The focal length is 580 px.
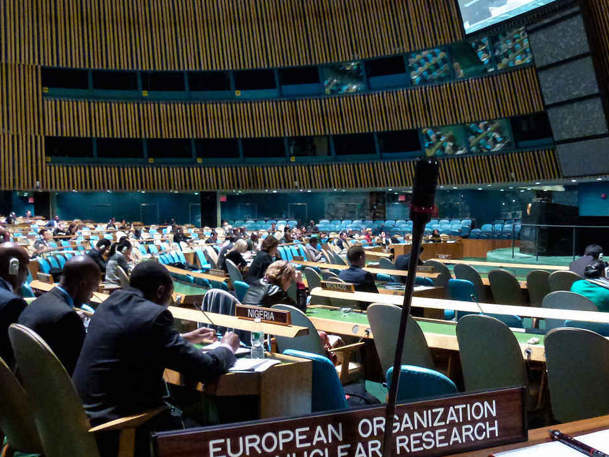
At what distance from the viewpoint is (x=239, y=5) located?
2163 centimetres

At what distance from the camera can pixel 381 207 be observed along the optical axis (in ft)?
72.3

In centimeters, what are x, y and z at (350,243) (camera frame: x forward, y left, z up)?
(1512, -122, -38)

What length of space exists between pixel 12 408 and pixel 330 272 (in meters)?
4.95

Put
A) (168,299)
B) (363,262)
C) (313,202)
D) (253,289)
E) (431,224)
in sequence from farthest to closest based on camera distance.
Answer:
(313,202), (431,224), (363,262), (253,289), (168,299)

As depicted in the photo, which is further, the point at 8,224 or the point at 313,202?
the point at 313,202

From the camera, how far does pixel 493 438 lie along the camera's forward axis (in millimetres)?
996

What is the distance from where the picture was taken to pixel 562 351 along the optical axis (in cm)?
279

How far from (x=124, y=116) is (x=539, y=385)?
68.9 feet

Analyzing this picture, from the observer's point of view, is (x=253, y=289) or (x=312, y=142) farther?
(x=312, y=142)

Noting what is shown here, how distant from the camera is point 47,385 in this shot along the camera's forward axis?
2166 mm

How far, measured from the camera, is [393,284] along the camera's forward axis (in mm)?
6924

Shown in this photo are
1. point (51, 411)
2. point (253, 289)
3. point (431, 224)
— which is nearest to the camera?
point (51, 411)

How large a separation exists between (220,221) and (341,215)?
4954 mm

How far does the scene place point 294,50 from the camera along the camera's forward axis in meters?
21.2

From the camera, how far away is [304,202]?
78.4ft

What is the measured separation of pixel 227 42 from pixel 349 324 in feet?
64.3

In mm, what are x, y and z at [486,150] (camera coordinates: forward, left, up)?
(17972, -5743, 2470)

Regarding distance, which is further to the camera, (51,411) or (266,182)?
(266,182)

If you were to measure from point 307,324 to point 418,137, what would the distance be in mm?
17555

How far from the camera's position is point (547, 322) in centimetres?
433

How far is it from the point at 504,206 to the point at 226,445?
2032cm

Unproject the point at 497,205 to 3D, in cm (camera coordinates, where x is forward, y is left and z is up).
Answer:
(2004, -679, 81)
